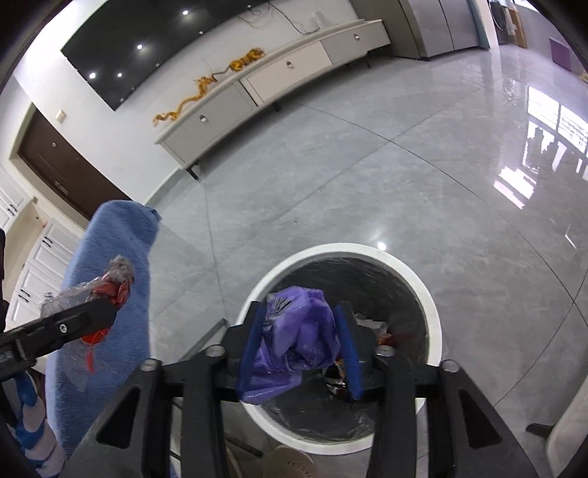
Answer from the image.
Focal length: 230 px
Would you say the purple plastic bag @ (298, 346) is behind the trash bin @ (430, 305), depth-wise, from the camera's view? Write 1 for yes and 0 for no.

0

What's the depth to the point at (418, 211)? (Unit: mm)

The point at (418, 211) is at a depth of 529 mm.

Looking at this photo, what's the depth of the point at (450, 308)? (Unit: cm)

Looking through the camera, the point at (450, 308) is about 38.3 cm away.

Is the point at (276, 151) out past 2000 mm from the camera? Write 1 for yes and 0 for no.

0

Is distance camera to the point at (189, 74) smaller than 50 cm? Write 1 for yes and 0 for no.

0

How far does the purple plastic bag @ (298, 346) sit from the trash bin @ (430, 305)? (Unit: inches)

Going straight from the trash bin @ (430, 305) to the purple plastic bag @ (298, 346) covers 6.1 in.

